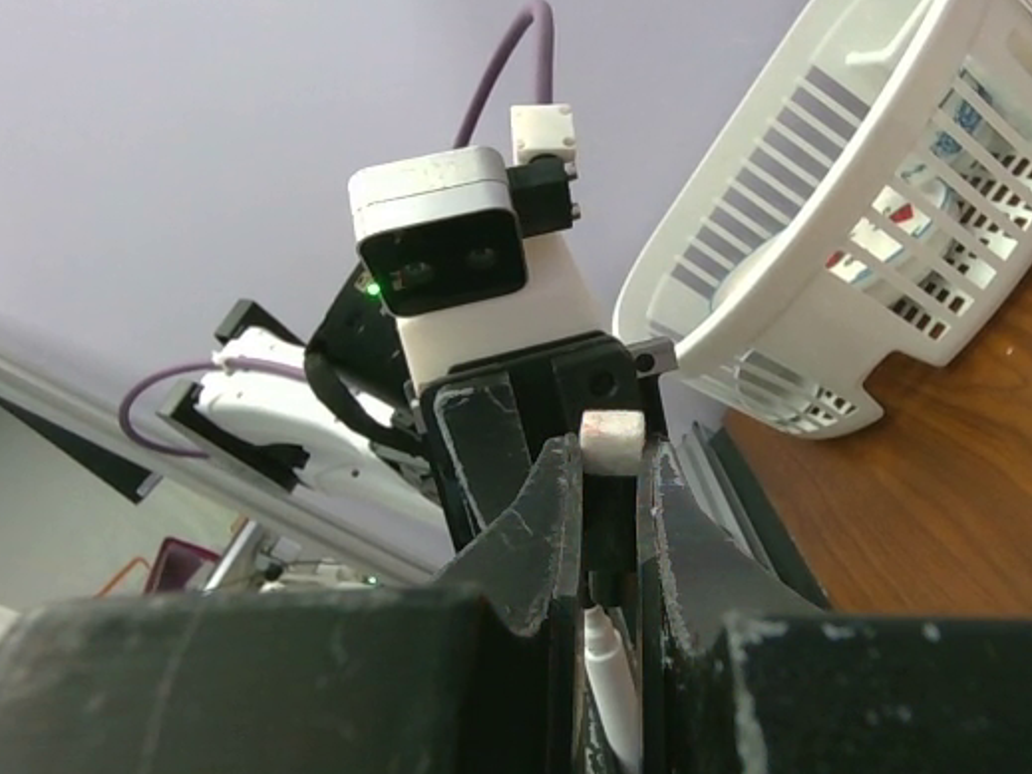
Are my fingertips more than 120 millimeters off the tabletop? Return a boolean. true
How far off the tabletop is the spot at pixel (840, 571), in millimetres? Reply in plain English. Its height is 0 millimeters.
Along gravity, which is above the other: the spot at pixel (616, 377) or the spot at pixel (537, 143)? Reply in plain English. It's the spot at pixel (537, 143).
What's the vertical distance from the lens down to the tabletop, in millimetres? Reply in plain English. It's 311 millimeters up.
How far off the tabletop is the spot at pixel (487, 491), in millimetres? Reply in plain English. It's 273 millimeters up.
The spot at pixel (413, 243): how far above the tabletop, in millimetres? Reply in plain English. It's 323 millimeters up.
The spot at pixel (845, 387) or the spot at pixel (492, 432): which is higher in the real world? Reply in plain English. It's the spot at pixel (492, 432).
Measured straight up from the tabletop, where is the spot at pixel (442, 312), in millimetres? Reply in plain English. It's 307 millimeters up.
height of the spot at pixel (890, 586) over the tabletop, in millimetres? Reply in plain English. Its height is 0 millimeters.
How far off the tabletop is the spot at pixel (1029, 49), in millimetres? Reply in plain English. Its height is 84 millimeters.
